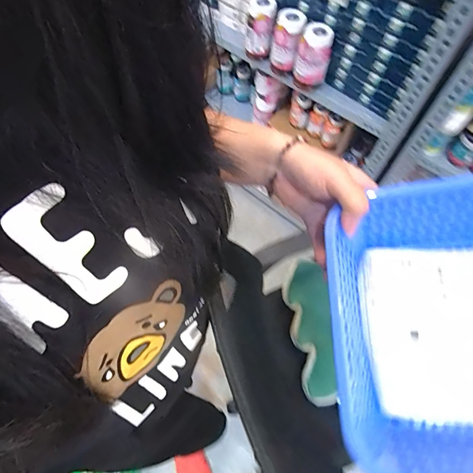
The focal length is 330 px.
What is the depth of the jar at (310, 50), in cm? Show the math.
Edges: (320, 22), (305, 86)
True size ≈ 16.2 cm
Apparent size = √((320 - 305)² + (86 - 22)²) = 66 px
Distance from the camera = focal length · true size / apparent size = 330 · 16.2 / 66 = 81.0 cm
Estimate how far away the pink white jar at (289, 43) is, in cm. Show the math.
Edges: (295, 8), (276, 70)
True size ≈ 16.2 cm
Apparent size = √((295 - 276)² + (70 - 8)²) = 65 px
Distance from the camera = focal length · true size / apparent size = 330 · 16.2 / 65 = 82.2 cm
